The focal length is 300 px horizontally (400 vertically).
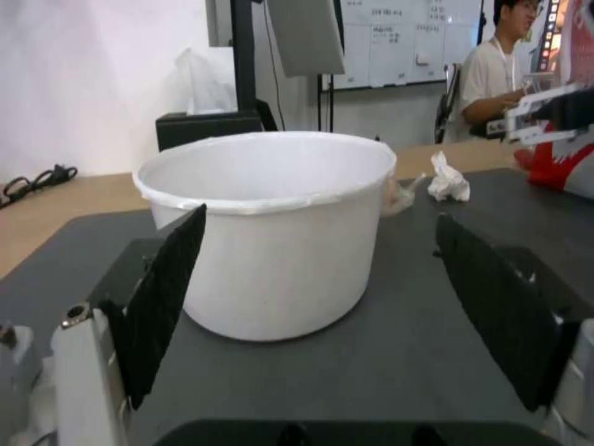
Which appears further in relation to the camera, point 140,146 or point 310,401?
point 140,146

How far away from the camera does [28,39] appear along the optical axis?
59.8 cm

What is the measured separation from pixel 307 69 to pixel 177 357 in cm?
184.6

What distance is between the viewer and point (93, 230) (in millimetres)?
415

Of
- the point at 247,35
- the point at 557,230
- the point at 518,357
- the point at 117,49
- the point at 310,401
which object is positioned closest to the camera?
the point at 518,357

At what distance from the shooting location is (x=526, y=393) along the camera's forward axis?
0.083 metres

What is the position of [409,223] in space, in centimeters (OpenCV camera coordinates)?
(14.6, 0.0, 39.1)

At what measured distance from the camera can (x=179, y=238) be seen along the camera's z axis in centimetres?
10.5

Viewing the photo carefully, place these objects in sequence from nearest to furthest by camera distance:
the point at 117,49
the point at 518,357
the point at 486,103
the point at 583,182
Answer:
1. the point at 518,357
2. the point at 583,182
3. the point at 117,49
4. the point at 486,103

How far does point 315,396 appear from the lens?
0.197 m

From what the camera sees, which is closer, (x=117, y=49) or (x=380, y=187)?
(x=380, y=187)

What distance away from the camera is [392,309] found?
0.849 ft

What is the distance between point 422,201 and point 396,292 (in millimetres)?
211

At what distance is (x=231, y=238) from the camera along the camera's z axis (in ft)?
0.632

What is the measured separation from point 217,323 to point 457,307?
200 mm

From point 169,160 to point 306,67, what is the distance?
1723mm

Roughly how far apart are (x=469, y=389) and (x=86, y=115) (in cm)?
77.4

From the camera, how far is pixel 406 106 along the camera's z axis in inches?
125.68

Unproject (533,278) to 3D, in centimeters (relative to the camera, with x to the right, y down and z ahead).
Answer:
(6.7, 1.2, 8.4)

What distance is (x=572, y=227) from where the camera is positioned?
0.369 m

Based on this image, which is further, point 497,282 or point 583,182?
point 583,182

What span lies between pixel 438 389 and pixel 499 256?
0.130 meters

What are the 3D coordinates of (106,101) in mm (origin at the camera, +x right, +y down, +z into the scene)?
(-415, -199, 646)
